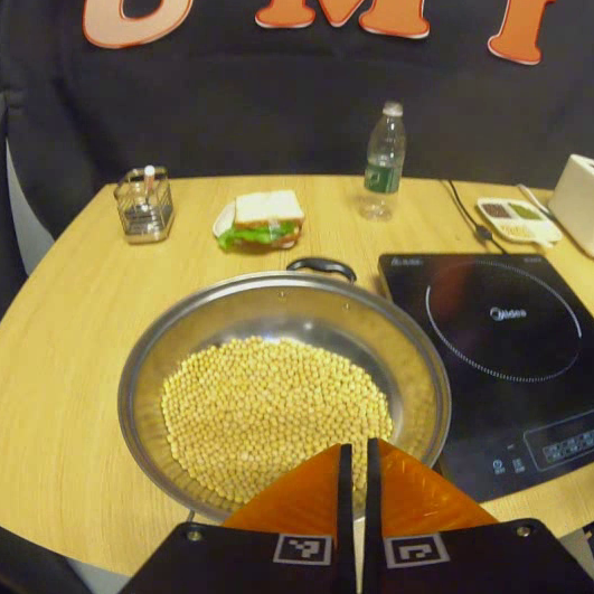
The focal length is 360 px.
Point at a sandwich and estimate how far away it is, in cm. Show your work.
Pixel: (267, 220)
Opposite edges: (233, 220), (303, 217)
Size in pixels = √((303 − 233)² + (220 − 217)²) = 70 px
Actual size ≈ 8.8 cm
Distance = focal length × actual size / size in pixels = 360 × 8.8 / 70 = 45.3 cm
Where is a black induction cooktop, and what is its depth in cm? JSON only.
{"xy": [552, 403], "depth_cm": 24.0}
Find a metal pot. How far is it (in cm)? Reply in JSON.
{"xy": [318, 310], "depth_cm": 30.4}
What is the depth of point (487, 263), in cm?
37.7
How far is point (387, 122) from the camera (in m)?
0.444
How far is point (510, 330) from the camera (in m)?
0.300
